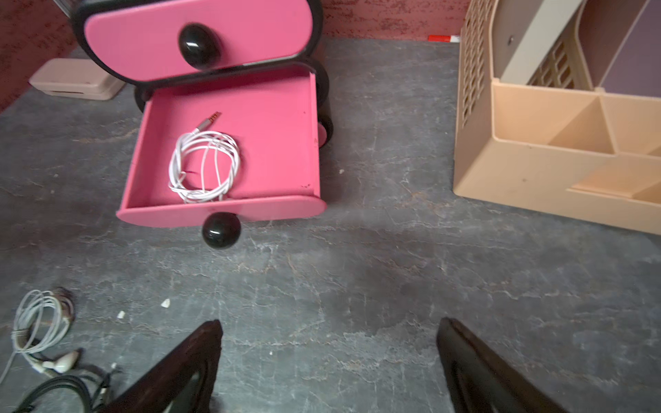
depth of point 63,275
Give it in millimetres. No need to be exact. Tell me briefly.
Looks like 274 mm.
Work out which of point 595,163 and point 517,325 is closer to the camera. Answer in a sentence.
That would be point 595,163.
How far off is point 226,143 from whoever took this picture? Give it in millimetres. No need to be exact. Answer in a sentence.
Point 226,143 sits about 237 mm away.
